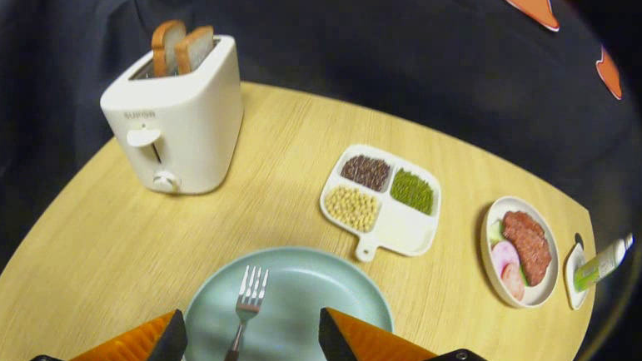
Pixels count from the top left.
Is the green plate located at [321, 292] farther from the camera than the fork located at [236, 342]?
yes

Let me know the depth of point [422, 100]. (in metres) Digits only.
0.542

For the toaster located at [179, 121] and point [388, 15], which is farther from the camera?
point [388, 15]

